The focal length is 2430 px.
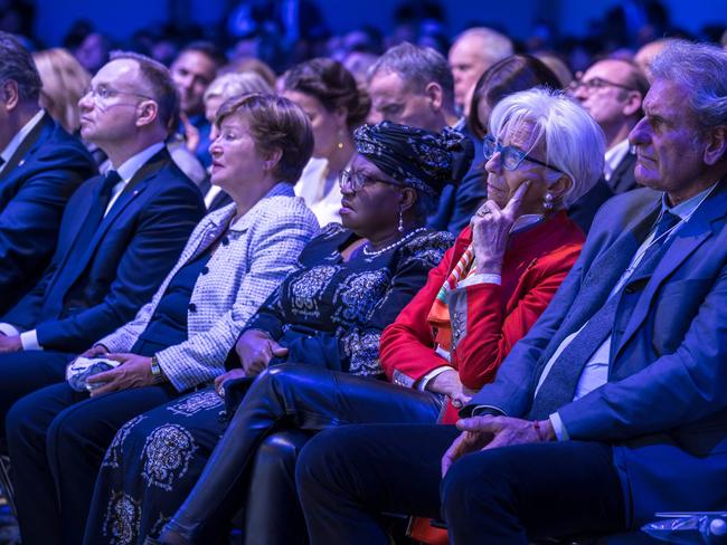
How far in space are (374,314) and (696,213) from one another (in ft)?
5.25

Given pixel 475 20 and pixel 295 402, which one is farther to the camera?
pixel 475 20

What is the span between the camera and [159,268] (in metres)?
8.48

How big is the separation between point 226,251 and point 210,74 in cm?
628

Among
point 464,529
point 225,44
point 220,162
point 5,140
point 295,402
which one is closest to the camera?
point 464,529

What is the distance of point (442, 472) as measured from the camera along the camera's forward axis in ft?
18.4

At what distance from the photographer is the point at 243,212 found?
26.7 ft

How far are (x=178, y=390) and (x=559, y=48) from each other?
15.6m

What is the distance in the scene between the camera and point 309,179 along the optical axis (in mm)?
10068

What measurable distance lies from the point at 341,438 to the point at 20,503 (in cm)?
239

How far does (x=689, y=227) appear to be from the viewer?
5.48 meters

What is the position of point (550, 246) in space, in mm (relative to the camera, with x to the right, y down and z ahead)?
(484, -68, 6277)

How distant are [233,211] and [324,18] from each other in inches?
815

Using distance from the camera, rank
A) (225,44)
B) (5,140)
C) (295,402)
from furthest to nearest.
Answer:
(225,44) → (5,140) → (295,402)

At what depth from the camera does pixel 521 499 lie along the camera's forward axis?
16.4ft

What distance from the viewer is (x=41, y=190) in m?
9.30

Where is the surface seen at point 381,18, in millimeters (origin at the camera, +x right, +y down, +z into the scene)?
(222, -3060, 29206)

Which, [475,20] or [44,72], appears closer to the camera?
[44,72]

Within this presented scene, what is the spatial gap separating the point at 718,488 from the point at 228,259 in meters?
2.96

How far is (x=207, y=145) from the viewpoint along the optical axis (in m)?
12.2

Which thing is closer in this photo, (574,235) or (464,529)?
(464,529)

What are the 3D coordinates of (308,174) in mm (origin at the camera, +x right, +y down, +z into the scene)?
(-231, -408, 10128)

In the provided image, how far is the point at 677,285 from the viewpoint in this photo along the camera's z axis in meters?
5.30
